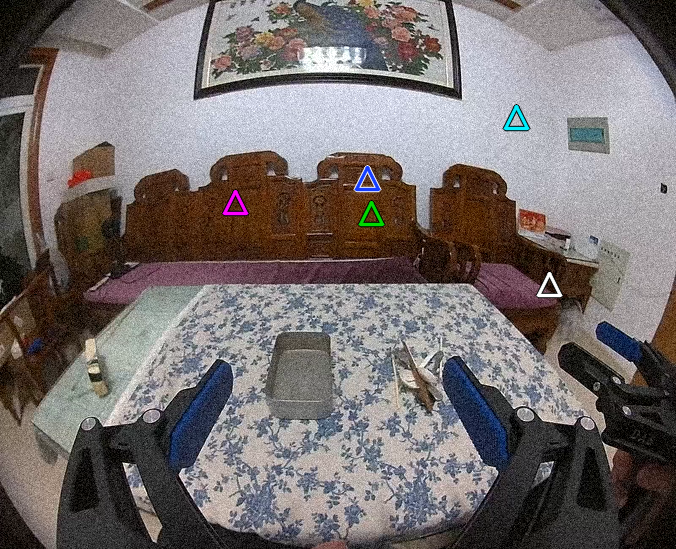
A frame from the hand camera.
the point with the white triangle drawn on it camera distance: 3.9 feet.
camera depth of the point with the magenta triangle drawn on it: 4.9 feet.
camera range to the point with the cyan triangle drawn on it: 4.3 feet.
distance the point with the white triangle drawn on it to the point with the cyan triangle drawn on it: 4.2 feet.
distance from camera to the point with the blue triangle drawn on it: 4.9 feet.
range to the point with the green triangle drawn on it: 5.0 feet.
